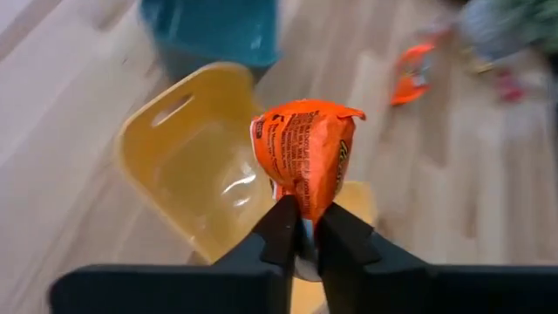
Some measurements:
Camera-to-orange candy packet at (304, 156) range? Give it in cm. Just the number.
9.0

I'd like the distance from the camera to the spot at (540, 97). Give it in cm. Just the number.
40.8

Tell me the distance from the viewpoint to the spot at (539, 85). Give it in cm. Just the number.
41.8

